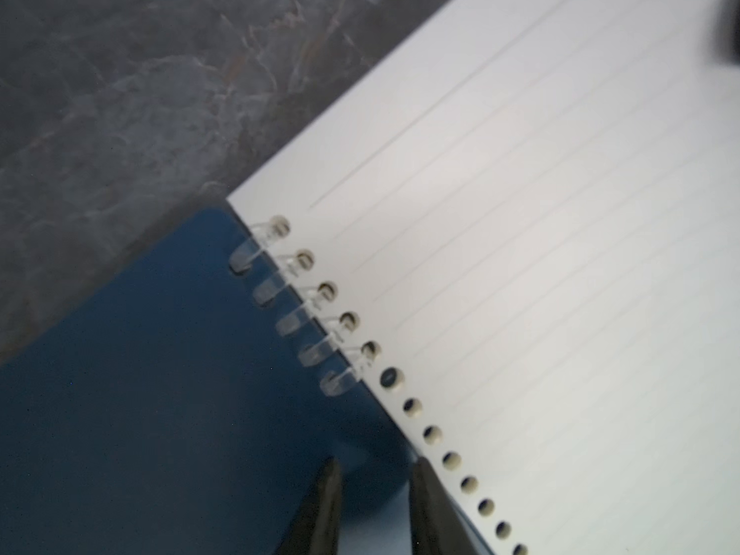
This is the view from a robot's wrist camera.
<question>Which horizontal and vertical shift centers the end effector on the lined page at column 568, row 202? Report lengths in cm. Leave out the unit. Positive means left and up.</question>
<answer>[-5.3, 6.4]</answer>
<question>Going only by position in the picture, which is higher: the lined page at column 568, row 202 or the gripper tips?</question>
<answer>the lined page at column 568, row 202</answer>
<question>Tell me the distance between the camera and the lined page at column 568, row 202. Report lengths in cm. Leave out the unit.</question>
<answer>9.4</answer>
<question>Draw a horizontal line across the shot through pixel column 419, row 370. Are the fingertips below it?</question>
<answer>yes</answer>
